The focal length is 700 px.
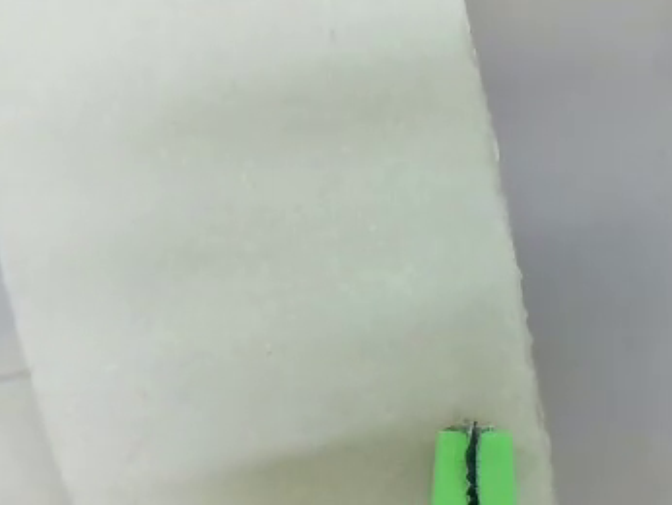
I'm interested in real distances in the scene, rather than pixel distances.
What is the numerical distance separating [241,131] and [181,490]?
85 millimetres

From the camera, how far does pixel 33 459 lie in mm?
278

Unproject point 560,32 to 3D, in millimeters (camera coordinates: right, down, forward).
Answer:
(84, -86, 251)

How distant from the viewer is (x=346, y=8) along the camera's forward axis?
0.481 feet

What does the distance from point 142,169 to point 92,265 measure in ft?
0.083

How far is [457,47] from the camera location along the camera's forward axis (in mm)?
146

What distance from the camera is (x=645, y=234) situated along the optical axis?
0.257 meters

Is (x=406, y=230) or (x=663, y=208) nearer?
(x=406, y=230)

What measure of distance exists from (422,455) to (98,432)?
0.079 metres

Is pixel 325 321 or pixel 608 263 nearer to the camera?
pixel 325 321

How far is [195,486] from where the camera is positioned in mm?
159

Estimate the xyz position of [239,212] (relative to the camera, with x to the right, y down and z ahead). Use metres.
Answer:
(-0.021, -0.009, 0.154)

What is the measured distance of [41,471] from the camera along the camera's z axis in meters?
0.278

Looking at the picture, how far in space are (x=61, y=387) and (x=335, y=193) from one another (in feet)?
0.269

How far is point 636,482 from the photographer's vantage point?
0.266 meters

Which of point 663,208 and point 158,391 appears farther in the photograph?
point 663,208

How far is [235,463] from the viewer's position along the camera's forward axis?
15.6 centimetres

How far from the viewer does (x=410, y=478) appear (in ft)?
0.480

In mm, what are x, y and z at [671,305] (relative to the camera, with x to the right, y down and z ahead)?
(133, 21, 259)

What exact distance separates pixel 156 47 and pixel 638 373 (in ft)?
0.714

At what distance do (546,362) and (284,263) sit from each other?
149mm
